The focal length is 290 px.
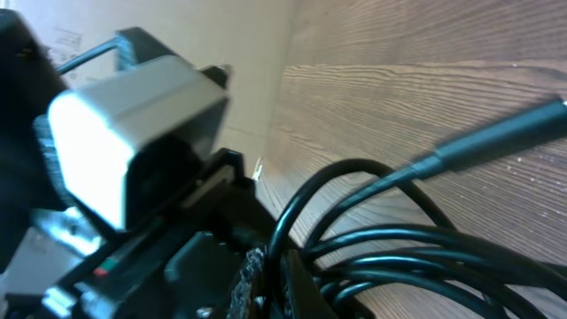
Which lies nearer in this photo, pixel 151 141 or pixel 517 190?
pixel 151 141

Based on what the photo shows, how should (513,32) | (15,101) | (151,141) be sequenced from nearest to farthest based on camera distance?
1. (151,141)
2. (15,101)
3. (513,32)

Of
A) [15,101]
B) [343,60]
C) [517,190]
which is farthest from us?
[343,60]

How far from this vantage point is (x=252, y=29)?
2.745 feet

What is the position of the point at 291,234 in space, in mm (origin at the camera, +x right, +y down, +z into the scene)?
(25, 172, 649)

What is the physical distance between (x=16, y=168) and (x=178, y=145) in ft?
0.329

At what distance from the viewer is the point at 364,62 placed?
0.486m

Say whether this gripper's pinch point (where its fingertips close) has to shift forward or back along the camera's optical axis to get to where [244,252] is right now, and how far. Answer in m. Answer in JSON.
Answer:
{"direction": "forward", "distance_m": 0.026}

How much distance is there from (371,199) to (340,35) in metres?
0.349

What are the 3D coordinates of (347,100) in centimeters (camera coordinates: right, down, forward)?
(12.0, -10.4, 51.9)

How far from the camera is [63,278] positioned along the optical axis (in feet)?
0.328

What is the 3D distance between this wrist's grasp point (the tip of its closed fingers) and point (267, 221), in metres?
0.033

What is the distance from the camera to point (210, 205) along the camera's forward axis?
0.420ft

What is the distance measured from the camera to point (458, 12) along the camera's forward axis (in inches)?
12.84

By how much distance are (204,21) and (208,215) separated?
80.4 centimetres

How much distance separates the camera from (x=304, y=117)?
685 millimetres

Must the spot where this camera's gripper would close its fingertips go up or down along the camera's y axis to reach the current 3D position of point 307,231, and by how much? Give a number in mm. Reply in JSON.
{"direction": "down", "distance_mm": 113}

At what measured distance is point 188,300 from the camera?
0.354 ft

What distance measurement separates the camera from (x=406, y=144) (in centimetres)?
37.2

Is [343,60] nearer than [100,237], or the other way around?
[100,237]

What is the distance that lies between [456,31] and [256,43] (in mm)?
623

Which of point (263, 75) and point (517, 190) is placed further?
point (263, 75)

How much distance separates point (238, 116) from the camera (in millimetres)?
895

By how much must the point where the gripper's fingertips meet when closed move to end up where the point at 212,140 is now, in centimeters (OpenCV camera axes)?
(-2.4, -4.1, 0.7)

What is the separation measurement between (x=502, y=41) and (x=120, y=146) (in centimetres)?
34.6

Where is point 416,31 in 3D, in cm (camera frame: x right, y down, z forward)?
(18.3, -17.0, 38.4)
